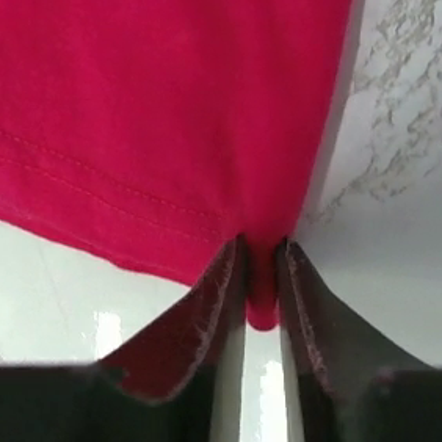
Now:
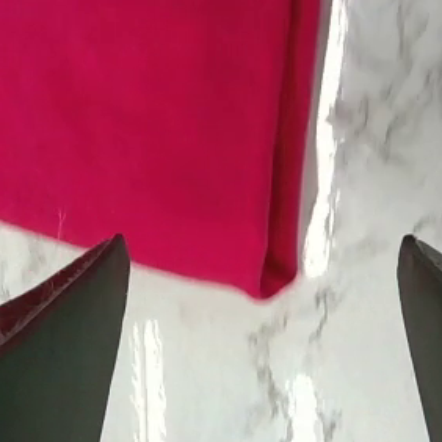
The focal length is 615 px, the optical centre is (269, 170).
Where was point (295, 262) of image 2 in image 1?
out of view
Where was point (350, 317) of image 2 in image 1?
out of view
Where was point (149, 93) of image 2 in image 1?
out of view
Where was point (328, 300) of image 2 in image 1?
out of view
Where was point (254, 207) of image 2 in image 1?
out of view
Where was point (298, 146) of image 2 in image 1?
out of view
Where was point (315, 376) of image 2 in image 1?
out of view
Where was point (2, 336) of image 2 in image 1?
on the gripper
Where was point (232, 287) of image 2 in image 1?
out of view
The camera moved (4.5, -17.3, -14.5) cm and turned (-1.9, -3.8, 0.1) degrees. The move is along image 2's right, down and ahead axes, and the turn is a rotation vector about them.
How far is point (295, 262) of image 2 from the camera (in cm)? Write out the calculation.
Same point in image 1: out of view, so can't triangulate
Estimated depth ≈ 22.3 cm
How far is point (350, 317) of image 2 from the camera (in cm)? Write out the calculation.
Same point in image 1: out of view, so can't triangulate
Estimated depth ≈ 22.1 cm
